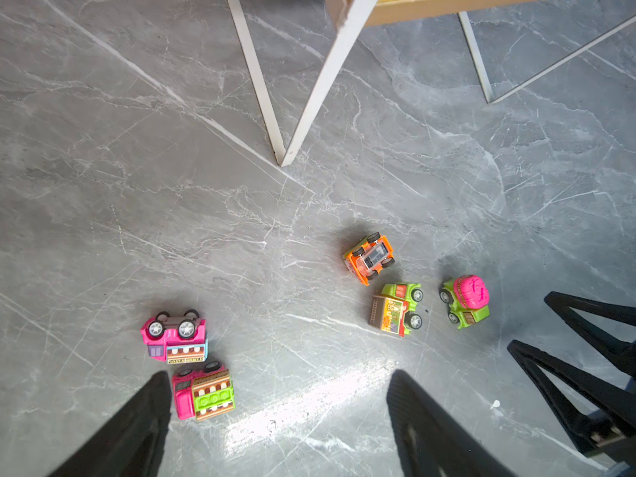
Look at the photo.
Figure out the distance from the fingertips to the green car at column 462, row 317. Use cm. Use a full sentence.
Distance from the claw tips to the green car at column 462, row 317 is estimated at 26 cm.
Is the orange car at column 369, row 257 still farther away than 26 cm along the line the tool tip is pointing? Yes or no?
no
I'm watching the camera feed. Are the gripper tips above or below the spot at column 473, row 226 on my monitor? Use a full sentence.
In the picture, the gripper tips are below the spot at column 473, row 226.
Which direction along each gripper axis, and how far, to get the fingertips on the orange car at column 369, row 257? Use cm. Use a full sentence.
The fingertips will meet the orange car at column 369, row 257 after a gripper-frame move of 8 cm to the right, 4 cm down and 15 cm forward.
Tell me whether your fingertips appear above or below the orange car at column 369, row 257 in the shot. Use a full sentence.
The fingertips appear below the orange car at column 369, row 257 in the shot.
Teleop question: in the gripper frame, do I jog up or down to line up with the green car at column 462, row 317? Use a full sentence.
In the gripper's frame, pointing straight at the green car at column 462, row 317 requires the gripper to move down.
